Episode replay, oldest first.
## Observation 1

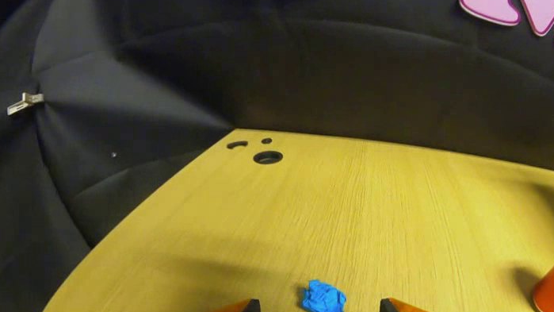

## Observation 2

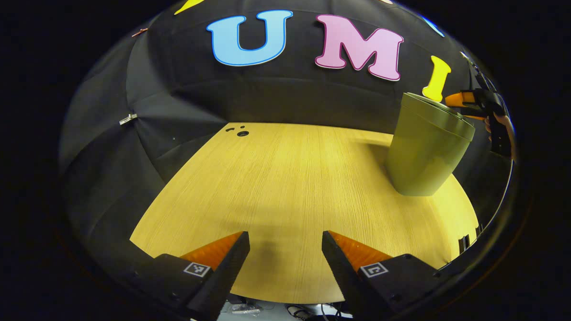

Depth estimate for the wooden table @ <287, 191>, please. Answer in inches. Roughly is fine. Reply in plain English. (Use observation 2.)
Roughly 15 in.
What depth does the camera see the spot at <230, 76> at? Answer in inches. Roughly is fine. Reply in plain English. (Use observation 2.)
The depth is 20 in.
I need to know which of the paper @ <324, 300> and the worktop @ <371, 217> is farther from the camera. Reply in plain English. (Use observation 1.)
I think the worktop.
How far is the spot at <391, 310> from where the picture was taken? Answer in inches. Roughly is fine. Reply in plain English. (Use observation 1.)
The camera is 4 in from the spot at <391, 310>.
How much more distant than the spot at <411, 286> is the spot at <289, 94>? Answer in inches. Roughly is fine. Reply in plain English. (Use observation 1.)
The gap is 11 in.
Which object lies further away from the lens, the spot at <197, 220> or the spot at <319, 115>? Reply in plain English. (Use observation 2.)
The spot at <319, 115> is further.
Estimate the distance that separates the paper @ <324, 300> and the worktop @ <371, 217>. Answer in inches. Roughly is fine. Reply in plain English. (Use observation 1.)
My estimate is 6 in.
